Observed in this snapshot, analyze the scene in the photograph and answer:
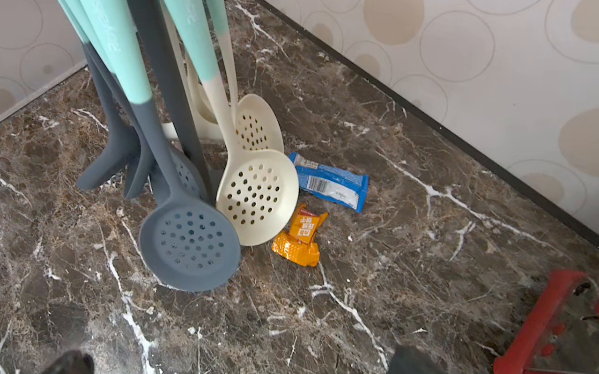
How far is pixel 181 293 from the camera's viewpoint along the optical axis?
414mm

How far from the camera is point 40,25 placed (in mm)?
504

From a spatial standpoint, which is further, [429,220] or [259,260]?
[429,220]

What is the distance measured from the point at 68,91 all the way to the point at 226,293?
0.467 meters

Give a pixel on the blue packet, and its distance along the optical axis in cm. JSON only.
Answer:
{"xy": [330, 183], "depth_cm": 49.0}

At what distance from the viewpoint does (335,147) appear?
1.778 ft

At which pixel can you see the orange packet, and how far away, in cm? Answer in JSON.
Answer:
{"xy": [299, 237], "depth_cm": 45.1}

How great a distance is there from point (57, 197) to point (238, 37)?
1.431ft

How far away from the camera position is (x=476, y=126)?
579 millimetres

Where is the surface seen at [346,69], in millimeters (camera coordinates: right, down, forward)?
(83, -205, 616)

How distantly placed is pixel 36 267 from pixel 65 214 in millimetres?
81

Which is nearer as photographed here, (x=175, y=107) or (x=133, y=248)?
(x=175, y=107)

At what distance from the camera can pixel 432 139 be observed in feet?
1.872

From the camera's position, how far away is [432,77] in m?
0.577

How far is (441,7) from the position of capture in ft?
1.644

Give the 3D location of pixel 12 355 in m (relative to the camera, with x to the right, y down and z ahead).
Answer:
(-0.377, 0.209, 0.352)

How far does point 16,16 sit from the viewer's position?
0.467 meters

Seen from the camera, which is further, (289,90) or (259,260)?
(289,90)

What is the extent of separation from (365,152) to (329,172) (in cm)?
8.7
